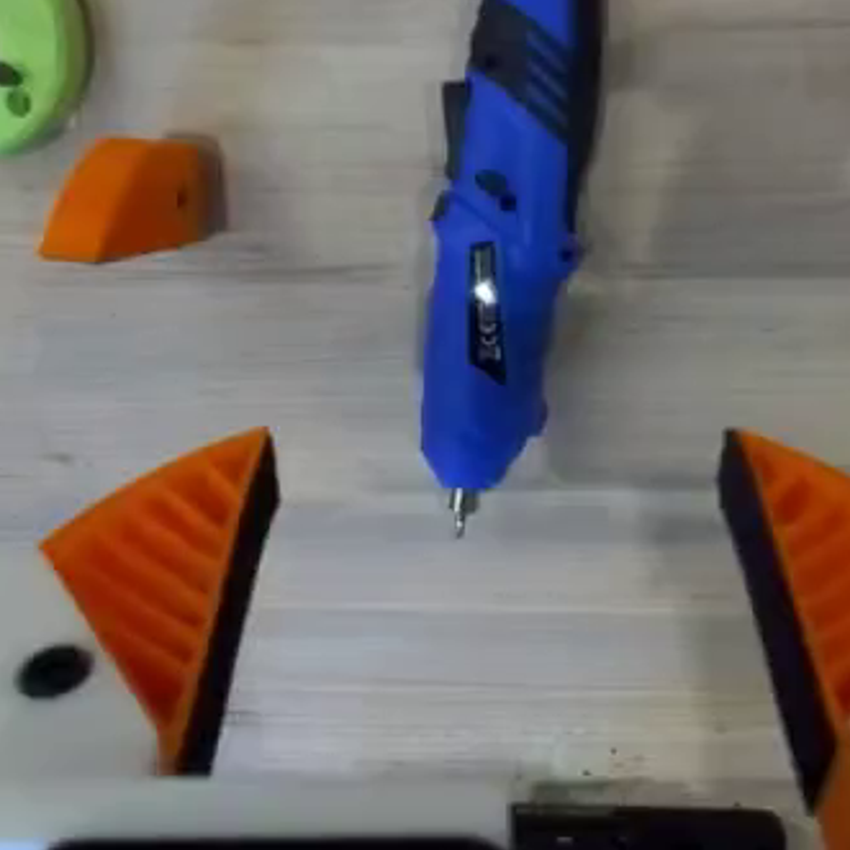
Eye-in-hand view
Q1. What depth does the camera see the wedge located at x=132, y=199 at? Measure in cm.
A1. 31.0 cm

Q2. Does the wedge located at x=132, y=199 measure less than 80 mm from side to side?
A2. Yep

